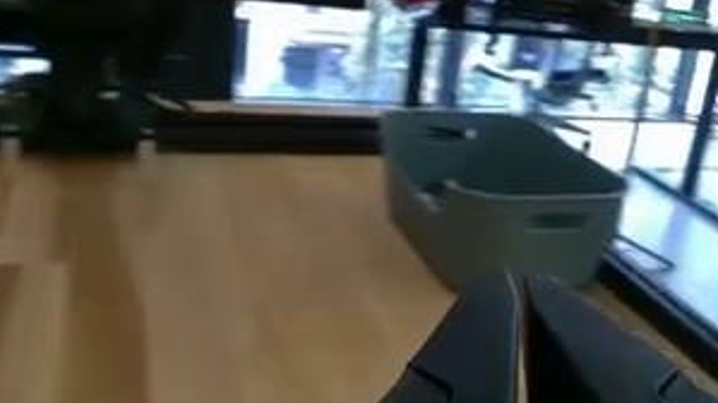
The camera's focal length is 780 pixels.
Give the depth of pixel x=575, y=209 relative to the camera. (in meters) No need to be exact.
0.51 m
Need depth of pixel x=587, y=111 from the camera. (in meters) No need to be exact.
3.94 m
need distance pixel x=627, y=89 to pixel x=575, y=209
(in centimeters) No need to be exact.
370 cm
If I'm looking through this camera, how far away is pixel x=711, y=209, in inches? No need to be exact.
132 in
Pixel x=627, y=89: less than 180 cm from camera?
No
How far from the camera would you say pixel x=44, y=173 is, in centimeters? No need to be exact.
67 cm
